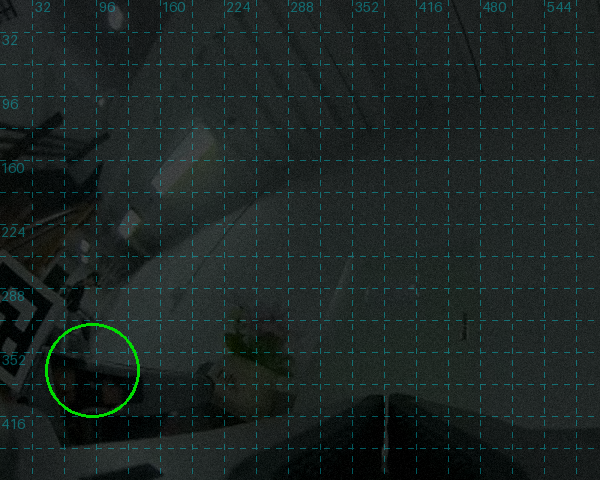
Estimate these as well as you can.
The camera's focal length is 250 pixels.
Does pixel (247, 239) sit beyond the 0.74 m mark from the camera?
yes
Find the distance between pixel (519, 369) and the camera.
approximately 0.23 m
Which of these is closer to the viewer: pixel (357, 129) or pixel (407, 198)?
pixel (407, 198)
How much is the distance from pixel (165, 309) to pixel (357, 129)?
approximately 1.62 m
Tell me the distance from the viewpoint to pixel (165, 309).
approximately 1.44 m
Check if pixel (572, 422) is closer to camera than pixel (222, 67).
yes
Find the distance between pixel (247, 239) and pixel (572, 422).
approximately 1.35 m
